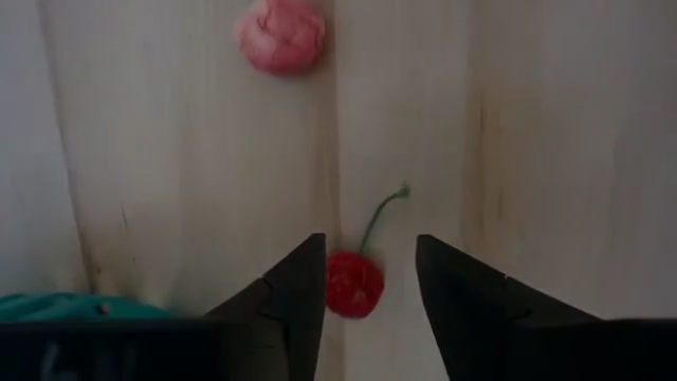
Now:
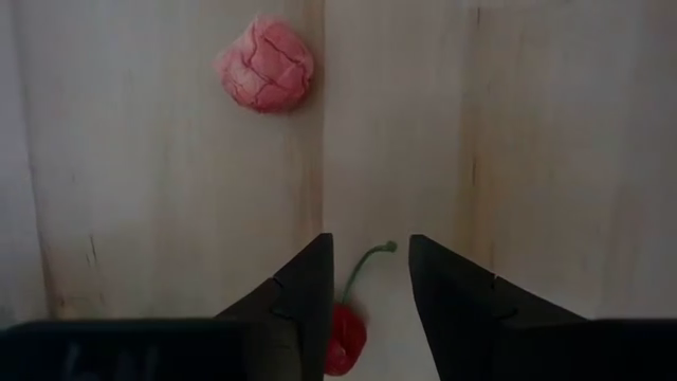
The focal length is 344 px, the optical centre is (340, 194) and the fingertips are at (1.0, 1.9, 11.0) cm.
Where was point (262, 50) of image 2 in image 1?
[277, 12]
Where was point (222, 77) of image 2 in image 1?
[240, 42]
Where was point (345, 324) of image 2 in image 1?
[364, 271]
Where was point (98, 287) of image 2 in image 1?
[131, 253]
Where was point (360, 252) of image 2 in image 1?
[378, 201]
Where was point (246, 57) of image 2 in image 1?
[262, 20]
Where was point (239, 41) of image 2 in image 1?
[255, 6]
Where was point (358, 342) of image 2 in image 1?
[375, 289]
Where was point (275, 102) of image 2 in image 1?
[290, 61]
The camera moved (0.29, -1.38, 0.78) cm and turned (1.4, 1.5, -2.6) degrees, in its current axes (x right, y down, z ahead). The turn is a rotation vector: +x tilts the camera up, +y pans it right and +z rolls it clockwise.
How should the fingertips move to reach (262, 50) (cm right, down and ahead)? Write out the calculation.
Same point in image 1: (277, 12)
Lens distortion: small
With the camera's turn undone = (277, 12) rotated by (-1.4, -1.5, 2.6) degrees = (277, 19)
Parallax in y = 19 − 50 = -31 px
Pixels from centre = 19 − 194 = -175 px
Depth = (focal length × move down − pixels from centre × move ahead) ÷ parallax = (344 × (-1.38) − (-175) × 0.78) ÷ (-31) = (-474.72 − (-136.5)) ÷ (-31) = -338.22 ÷ (-31) = 10.9 cm
Right of the camera = (x − centre x) × depth ÷ focal length = (262 − 340) × 10.9 ÷ 344 = -2.5 cm
Down from the camera = (y − centre y) × depth ÷ focal length = (50 − 194) × 10.9 ÷ 344 = -4.6 cm
From the fingertips = (right, down, depth) − fingertips = (-2.5, -4.6, 10.9) − (1.0, 1.9, 11.0) = (-3.5, -6.5, -0.1) cm
Would the fingertips close on that exact spot? no
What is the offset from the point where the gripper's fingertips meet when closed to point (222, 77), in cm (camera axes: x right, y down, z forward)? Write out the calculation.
Same point in image 1: (240, 42)
Lens distortion: small
With the camera's turn undone = (240, 42) rotated by (-1.4, -1.5, 2.6) degrees = (238, 46)
Parallax in y = 46 − 77 = -31 px
Pixels from centre = 46 − 194 = -148 px
Depth = (focal length × move down − pixels from centre × move ahead) ÷ parallax = (344 × (-1.38) − (-148) × 0.78) ÷ (-31) = (-474.72 − (-115.44)) ÷ (-31) = -359.28 ÷ (-31) = 11.6 cm
Right of the camera = (x − centre x) × depth ÷ focal length = (222 − 340) × 11.6 ÷ 344 = -4.0 cm
Down from the camera = (y − centre y) × depth ÷ focal length = (77 − 194) × 11.6 ÷ 344 = -3.9 cm
From the fingertips = (right, down, depth) − fingertips = (-4.0, -3.9, 11.6) − (1.0, 1.9, 11.0) = (-5.0, -5.8, 0.6) cm
Would the fingertips close on that exact spot? no
